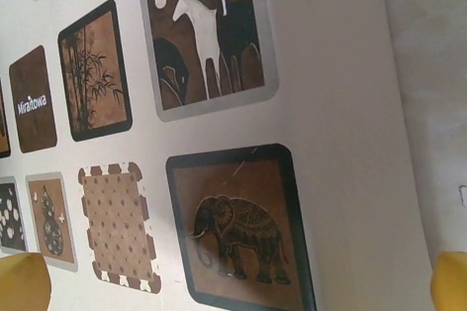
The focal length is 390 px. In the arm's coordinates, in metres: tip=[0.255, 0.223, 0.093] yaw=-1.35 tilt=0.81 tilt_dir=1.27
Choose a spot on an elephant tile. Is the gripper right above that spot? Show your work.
Elephant tile: pixel (238, 230)
Where the gripper would land: (241, 272)
Error right in the picture ≈ 0.002 m
Error up in the picture ≈ 0.012 m
Picture right, in the arm's axes = (cos(yaw), sin(yaw)) = (cos(-1.35), sin(-1.35)) = (0.219, -0.976)
Picture up, in the arm's axes = (-sin(yaw), cos(yaw)) = (0.976, 0.219)
Move = error right × picture right + error up × picture up = 0.002 × (0.219, -0.976) + 0.012 × (0.976, 0.219) = (0.012, 0.001) m
New position = tip + move = (0.255, 0.223) + (0.012, 0.001) = (0.267, 0.224) m
Distance to move = √(0.012² + 0.001²) = 0.012 m
Lined up (within 0.02 m)? 0.012 < 0.02, so yes
